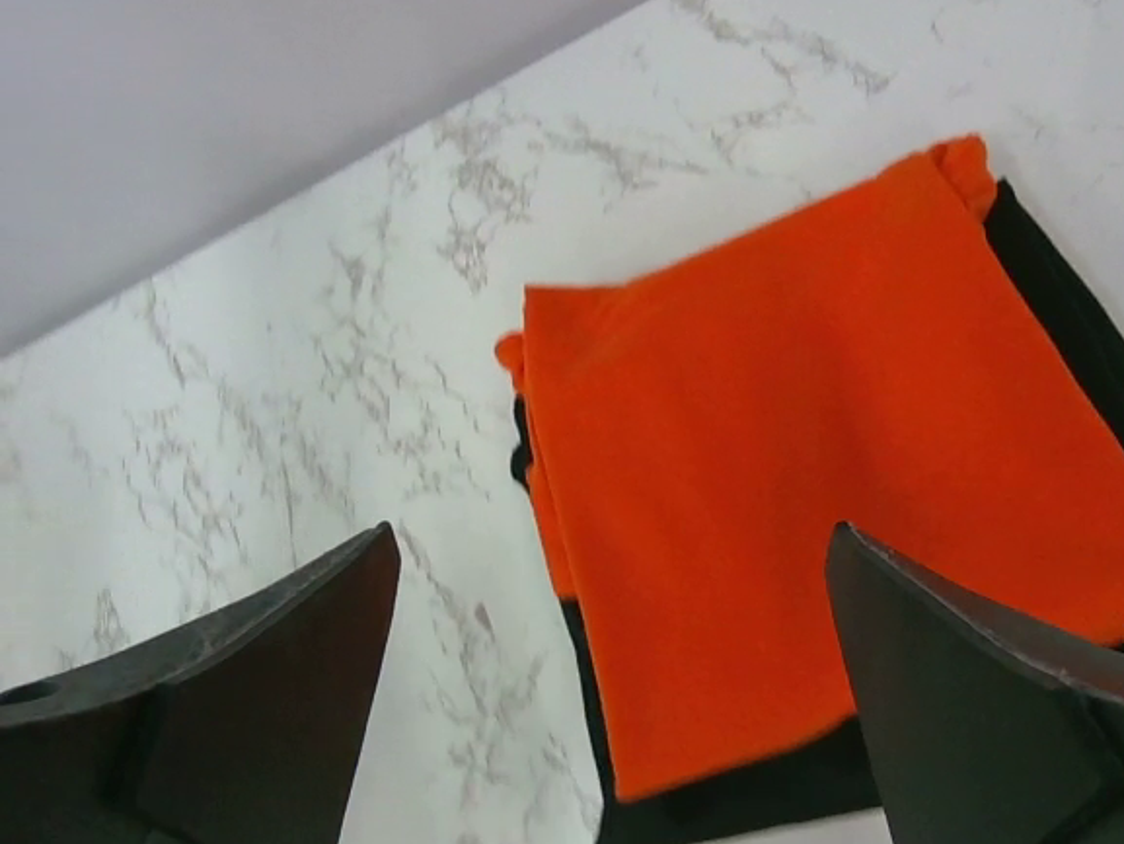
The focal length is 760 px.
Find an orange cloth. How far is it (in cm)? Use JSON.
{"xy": [842, 363], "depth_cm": 29.1}
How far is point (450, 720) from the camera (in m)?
0.38
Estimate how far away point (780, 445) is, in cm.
28.7
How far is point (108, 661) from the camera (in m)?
0.09
